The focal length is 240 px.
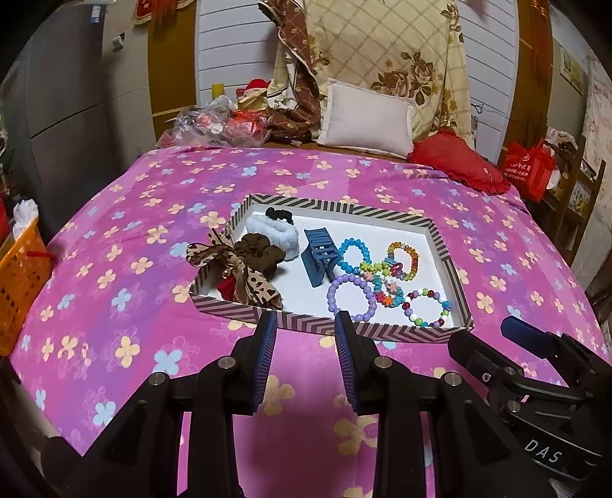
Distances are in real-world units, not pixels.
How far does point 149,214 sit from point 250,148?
0.440 m

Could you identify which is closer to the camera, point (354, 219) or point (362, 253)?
point (362, 253)

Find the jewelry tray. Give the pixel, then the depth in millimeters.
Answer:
[440, 247], 331 millimeters

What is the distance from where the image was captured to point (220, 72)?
0.886 m

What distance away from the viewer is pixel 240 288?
0.240 metres

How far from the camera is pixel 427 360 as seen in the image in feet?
0.737

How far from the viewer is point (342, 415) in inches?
7.26

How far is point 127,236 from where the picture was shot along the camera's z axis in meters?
0.355

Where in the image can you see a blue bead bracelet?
[352,254]

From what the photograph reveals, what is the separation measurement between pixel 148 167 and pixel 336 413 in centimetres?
77.0

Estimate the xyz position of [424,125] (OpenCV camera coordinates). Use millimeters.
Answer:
(554, -622, 882)

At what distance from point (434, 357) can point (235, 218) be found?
13.15 inches

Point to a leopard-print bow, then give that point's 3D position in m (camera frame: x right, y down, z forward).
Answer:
[244,276], at (-0.066, 0.020, 0.248)

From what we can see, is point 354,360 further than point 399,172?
No

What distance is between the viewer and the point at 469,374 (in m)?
0.205

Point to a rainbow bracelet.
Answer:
(405, 258)

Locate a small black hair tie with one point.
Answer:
(279, 214)

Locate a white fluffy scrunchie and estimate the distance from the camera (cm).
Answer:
(274, 233), 29.8 cm

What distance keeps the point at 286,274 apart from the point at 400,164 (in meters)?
0.548

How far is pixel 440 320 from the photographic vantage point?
0.256 m

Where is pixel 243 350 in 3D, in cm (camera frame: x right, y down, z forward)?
(-2.6, 3.8, 8.8)

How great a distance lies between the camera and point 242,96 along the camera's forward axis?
2.967ft
